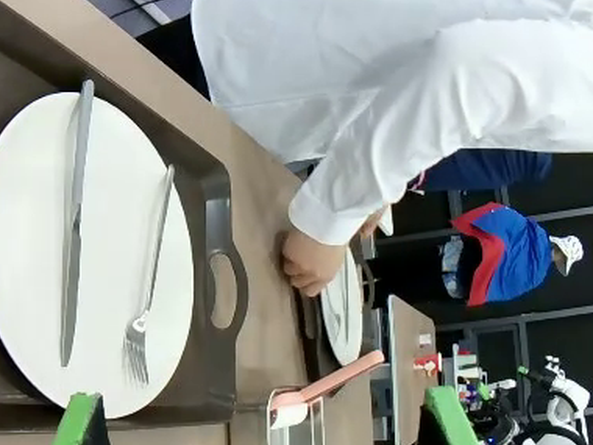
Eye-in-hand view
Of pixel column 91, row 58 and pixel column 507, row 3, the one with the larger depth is pixel column 507, row 3.
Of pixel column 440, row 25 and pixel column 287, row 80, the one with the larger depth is pixel column 287, row 80.
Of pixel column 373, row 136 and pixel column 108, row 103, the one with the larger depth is pixel column 373, row 136.
